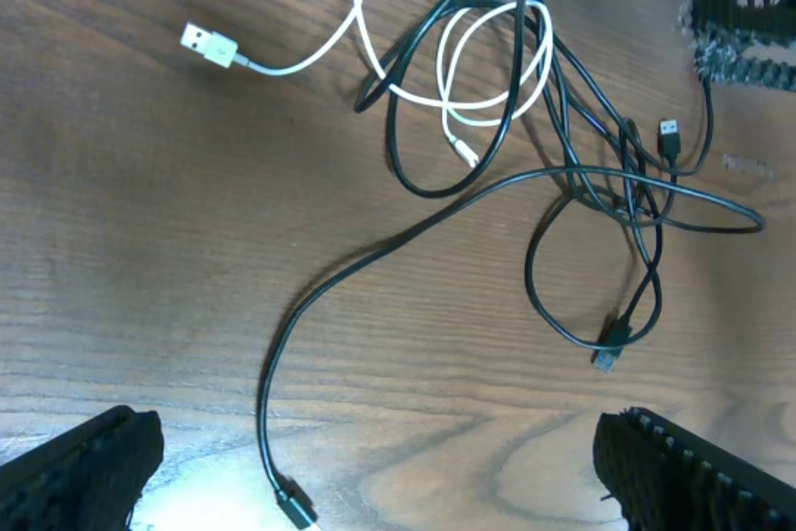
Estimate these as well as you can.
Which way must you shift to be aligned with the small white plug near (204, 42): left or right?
Left
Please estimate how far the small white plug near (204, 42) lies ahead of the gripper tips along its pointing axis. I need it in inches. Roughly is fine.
Approx. 8 in
